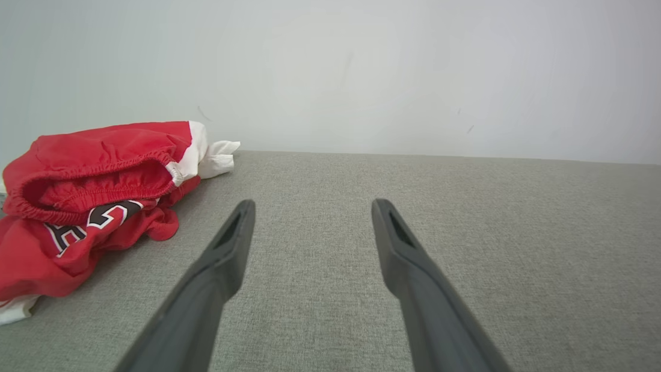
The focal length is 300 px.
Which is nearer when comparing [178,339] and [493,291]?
[178,339]

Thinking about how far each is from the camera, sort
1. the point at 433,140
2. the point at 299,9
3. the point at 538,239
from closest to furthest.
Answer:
the point at 538,239, the point at 299,9, the point at 433,140

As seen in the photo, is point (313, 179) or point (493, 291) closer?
point (493, 291)

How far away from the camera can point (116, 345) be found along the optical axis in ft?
0.61

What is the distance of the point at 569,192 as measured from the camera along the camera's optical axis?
0.36 m

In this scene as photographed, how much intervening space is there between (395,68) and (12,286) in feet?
1.88

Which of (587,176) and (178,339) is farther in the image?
(587,176)

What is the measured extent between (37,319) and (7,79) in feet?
2.21

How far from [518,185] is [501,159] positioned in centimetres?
10.7

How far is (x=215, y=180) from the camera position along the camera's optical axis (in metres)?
0.37

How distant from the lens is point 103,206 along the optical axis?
0.22 metres

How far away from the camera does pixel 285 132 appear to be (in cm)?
60.2

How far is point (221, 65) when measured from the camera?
541 millimetres

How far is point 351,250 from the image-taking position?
0.26 meters

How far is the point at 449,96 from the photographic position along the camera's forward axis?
569 mm

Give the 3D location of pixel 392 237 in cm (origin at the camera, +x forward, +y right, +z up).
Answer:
(8.8, 1.8, -1.5)

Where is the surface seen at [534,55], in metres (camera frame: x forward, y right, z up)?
(0.535, 0.362, 0.232)

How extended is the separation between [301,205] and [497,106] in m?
0.47

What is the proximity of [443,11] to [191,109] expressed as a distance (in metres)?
0.51

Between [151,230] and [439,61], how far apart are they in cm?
52.9

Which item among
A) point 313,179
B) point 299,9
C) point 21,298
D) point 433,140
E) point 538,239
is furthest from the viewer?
point 433,140

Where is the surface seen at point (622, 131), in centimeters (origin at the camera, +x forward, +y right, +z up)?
(59.8, 57.8, 10.8)

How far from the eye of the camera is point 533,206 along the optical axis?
0.33 metres
